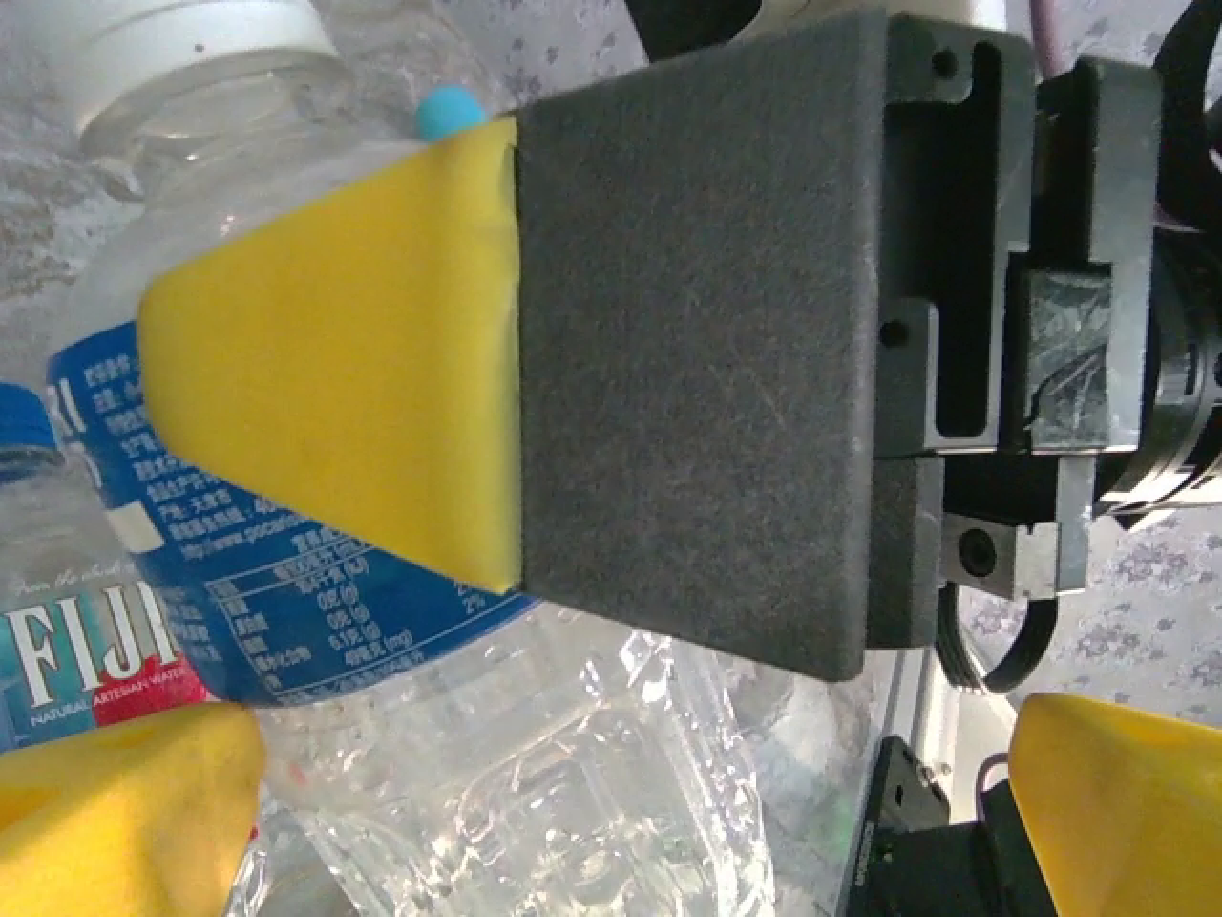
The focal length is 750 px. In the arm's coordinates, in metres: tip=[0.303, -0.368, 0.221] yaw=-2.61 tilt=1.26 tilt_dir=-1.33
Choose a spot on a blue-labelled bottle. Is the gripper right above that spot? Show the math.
Blue-labelled bottle: pixel (251, 554)
Where the gripper would land: (630, 741)
Offset right in the image ≈ -0.048 m
Offset up in the image ≈ 0.012 m
Image right, in the arm's axes = (cos(yaw), sin(yaw)) = (cos(-2.61), sin(-2.61)) = (-0.862, -0.507)
Image up, in the arm's axes = (-sin(yaw), cos(yaw)) = (0.507, -0.862)
Move = offset right × image right + offset up × image up = -0.048 × (-0.862, -0.507) + 0.012 × (0.507, -0.862) = (0.047, 0.014) m
Target = tip + move = (0.303, -0.368) + (0.047, 0.014) = (0.350, -0.354) m
Distance to move = √(0.047² + 0.014²) = 0.049 m
Lined up (within 0.02 m)? 0.049 ≥ 0.02, so no
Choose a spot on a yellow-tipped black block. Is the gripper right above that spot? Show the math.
Yellow-tipped black block: pixel (688, 325)
Where the gripper would land: (630, 741)
Offset right in the image ≈ -0.036 m (as if seen from straight overhead; perspective puts the point's pixel right of the landing spot)
Offset up in the image ≈ 0.010 m
Image right, in the arm's axes = (cos(yaw), sin(yaw)) = (cos(-2.61), sin(-2.61)) = (-0.862, -0.507)
Image up, in the arm's axes = (-sin(yaw), cos(yaw)) = (0.507, -0.862)
Move = offset right × image right + offset up × image up = -0.036 × (-0.862, -0.507) + 0.010 × (0.507, -0.862) = (0.036, 0.010) m
Target = tip + move = (0.303, -0.368) + (0.036, 0.010) = (0.339, -0.358) m
Distance to move = √(0.036² + 0.010²) = 0.037 m
Lined up (within 0.02 m)? 0.037 ≥ 0.02, so no
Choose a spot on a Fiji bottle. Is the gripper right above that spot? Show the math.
Fiji bottle: pixel (77, 652)
Where the gripper would land: (630, 741)
Offset right in the image ≈ -0.052 m
Offset up in the image ≈ 0.048 m
Image right, in the arm's axes = (cos(yaw), sin(yaw)) = (cos(-2.61), sin(-2.61)) = (-0.862, -0.507)
Image up, in the arm's axes = (-sin(yaw), cos(yaw)) = (0.507, -0.862)
Move = offset right × image right + offset up × image up = -0.052 × (-0.862, -0.507) + 0.048 × (0.507, -0.862) = (0.069, -0.015) m
Target = tip + move = (0.303, -0.368) + (0.069, -0.015) = (0.372, -0.383) m
Distance to move = √(0.069² + (-0.015)²) = 0.071 m
Lined up (within 0.02 m)? 0.071 ≥ 0.02, so no
